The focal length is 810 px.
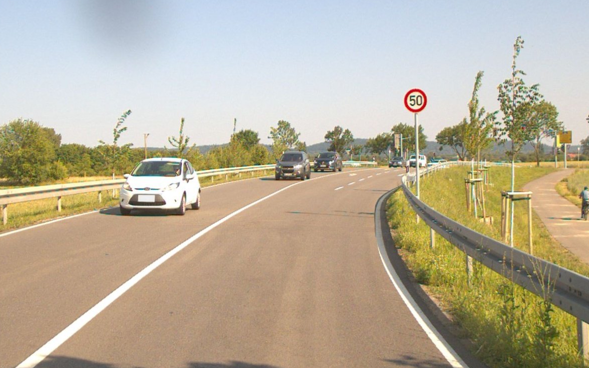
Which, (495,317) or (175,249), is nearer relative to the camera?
(495,317)

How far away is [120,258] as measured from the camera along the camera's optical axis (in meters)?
12.1

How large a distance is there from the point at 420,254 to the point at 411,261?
1.33 ft

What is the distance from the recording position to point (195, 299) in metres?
8.67

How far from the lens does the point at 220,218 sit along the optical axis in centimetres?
1969

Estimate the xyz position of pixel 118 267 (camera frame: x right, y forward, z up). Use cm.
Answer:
(-240, 1093, -109)

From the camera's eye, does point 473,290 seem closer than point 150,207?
Yes

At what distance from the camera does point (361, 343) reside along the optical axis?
6883 mm

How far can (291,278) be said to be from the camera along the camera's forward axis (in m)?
10.4

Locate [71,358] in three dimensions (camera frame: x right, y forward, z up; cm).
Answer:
(-170, 614, -127)

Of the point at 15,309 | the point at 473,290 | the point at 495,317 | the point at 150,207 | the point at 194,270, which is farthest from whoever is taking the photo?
the point at 150,207

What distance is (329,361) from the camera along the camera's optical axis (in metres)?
6.22

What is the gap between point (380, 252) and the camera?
13367 millimetres

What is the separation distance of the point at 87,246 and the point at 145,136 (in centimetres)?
3334

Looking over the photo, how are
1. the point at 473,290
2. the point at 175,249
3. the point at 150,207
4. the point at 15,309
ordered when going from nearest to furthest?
1. the point at 15,309
2. the point at 473,290
3. the point at 175,249
4. the point at 150,207

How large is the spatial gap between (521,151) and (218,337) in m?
14.8

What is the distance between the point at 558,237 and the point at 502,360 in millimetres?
26586

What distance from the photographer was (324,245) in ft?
46.9

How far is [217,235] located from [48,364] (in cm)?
978

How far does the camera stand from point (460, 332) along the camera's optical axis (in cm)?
745

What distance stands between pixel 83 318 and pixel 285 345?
2.10 meters

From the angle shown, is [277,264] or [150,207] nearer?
[277,264]

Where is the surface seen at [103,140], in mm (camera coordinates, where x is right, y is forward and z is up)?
(-9325, 39073, 2036)
